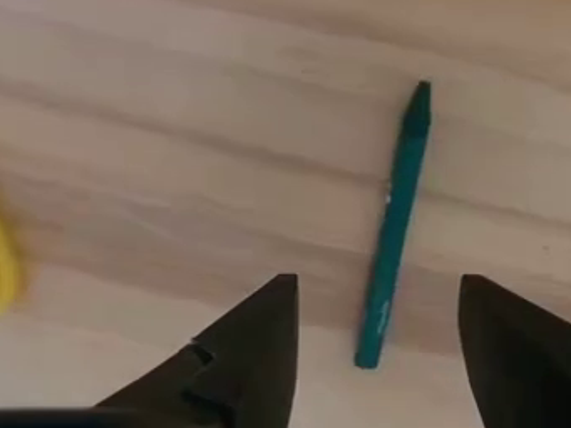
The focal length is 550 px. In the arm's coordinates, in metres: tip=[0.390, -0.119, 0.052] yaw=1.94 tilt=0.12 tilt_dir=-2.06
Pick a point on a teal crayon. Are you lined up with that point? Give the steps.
Teal crayon: pixel (411, 149)
Going straight down, the gripper lands at: (383, 216)
Error right in the picture ≈ 0.008 m
Error up in the picture ≈ 0.020 m
Picture right, in the arm's axes = (cos(yaw), sin(yaw)) = (cos(1.94), sin(1.94)) = (-0.361, 0.933)
Picture up, in the arm's axes = (-sin(yaw), cos(yaw)) = (-0.933, -0.361)
Move = error right × picture right + error up × picture up = 0.008 × (-0.361, 0.933) + 0.020 × (-0.933, -0.361) = (-0.022, 0.000) m
Target = tip + move = (0.390, -0.119) + (-0.022, 0.000) = (0.368, -0.119) m
Length of the move = √((-0.022)² + 0.000²) = 0.022 m
Lined up (within 0.02 m)? 0.022 ≥ 0.02, so no
